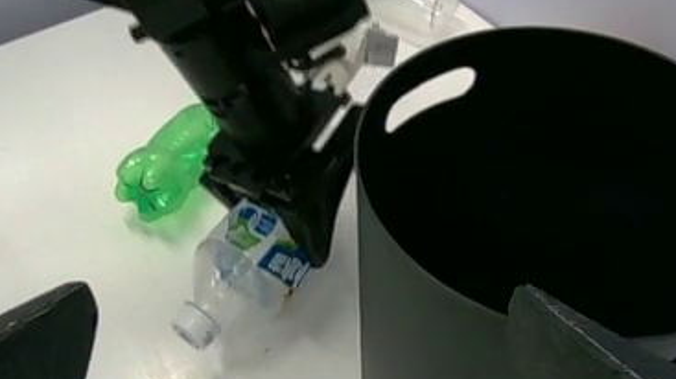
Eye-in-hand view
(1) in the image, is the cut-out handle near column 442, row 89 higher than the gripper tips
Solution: yes
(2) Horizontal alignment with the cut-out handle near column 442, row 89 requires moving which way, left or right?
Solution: right
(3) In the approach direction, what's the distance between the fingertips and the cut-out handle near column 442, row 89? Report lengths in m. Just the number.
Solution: 0.242
